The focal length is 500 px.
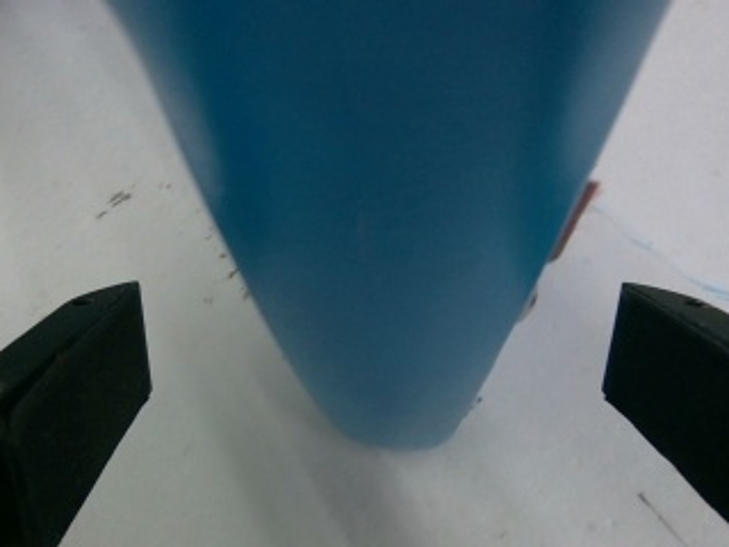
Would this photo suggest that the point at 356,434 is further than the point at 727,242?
No

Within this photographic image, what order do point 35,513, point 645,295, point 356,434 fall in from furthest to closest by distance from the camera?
point 356,434 → point 645,295 → point 35,513

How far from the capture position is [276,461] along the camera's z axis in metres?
0.151

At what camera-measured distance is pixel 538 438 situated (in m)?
0.150

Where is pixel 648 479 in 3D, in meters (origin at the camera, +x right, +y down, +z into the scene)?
(0.079, 0.058, 0.144)

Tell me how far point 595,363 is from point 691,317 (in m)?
0.083

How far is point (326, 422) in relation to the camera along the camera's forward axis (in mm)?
156

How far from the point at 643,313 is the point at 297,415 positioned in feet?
0.344

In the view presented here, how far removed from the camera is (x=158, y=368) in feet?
0.546

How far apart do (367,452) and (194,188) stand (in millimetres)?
124

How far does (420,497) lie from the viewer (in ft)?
0.476

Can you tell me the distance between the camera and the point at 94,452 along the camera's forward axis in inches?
2.85

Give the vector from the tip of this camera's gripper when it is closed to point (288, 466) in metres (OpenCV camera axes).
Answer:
(-0.024, 0.053, 0.038)

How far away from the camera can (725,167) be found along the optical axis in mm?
187

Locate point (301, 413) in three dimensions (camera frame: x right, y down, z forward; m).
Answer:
(-0.020, 0.045, 0.157)

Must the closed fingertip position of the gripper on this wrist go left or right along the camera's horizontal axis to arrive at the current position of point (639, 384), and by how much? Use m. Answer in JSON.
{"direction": "right", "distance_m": 0.048}

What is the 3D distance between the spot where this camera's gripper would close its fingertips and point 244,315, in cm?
7.5

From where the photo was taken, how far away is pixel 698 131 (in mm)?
194

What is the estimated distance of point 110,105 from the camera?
223mm

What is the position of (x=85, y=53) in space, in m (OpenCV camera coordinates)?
(-0.142, -0.112, 0.240)

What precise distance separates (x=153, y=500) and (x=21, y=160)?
0.539 ft

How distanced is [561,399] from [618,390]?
0.062 meters

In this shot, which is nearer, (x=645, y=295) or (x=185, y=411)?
(x=645, y=295)

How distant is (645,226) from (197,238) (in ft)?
0.534

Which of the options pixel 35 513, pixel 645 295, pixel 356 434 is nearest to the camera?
pixel 35 513

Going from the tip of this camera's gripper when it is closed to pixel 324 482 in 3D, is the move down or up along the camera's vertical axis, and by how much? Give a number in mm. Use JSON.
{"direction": "down", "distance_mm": 56}

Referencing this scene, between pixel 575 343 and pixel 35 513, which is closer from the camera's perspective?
pixel 35 513
